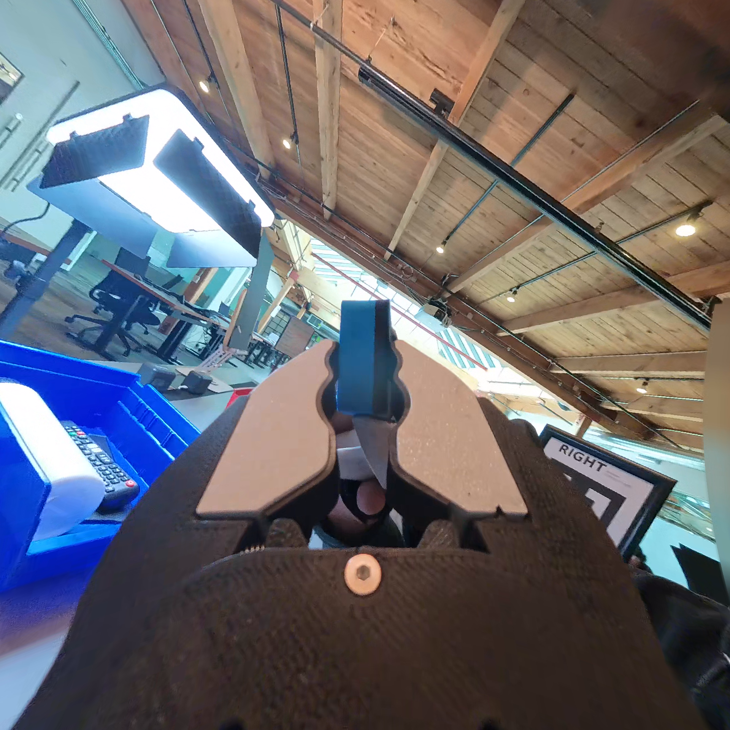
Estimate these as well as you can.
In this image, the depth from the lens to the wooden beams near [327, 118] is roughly 323 cm.
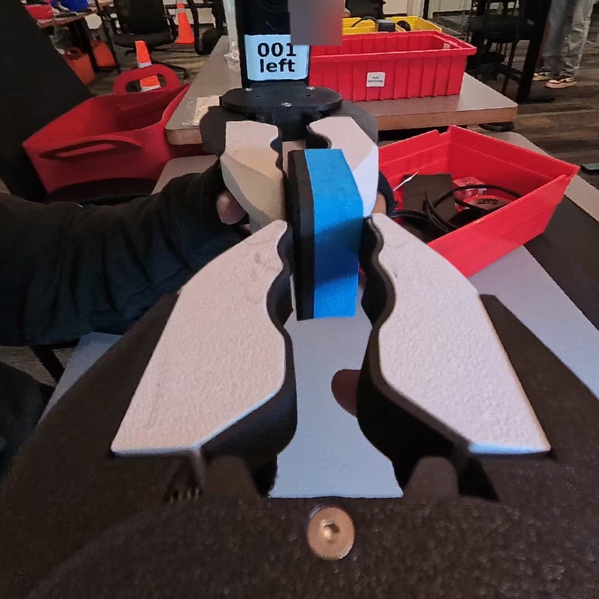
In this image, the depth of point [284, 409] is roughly 7 cm.
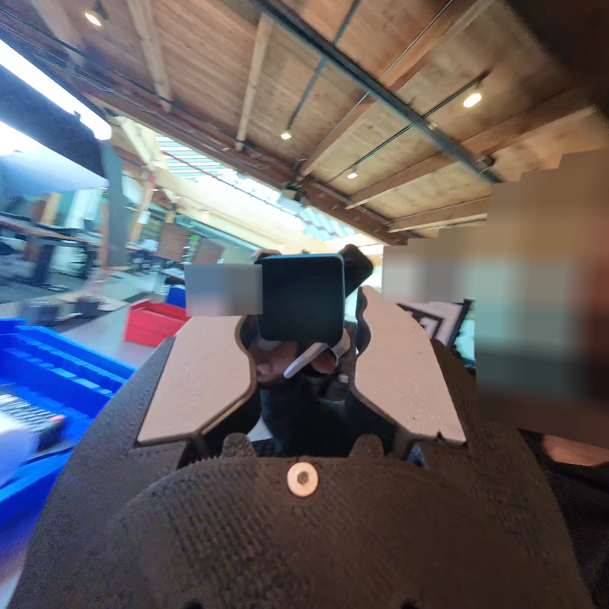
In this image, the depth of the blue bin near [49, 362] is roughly 43 cm.
